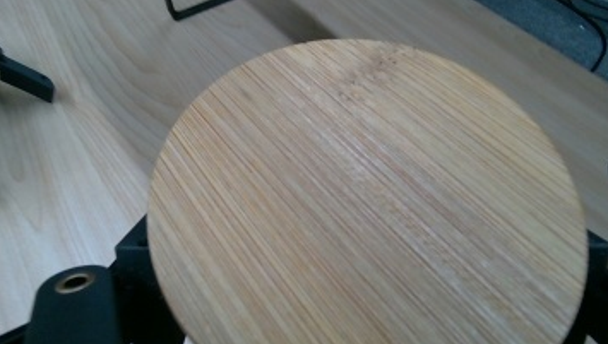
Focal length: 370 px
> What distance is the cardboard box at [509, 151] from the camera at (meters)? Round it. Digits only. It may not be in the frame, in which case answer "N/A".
N/A
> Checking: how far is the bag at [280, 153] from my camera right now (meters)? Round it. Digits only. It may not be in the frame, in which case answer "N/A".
N/A
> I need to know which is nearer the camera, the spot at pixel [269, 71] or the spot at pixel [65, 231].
spot at pixel [269, 71]
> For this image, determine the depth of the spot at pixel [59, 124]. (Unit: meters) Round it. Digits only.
0.33
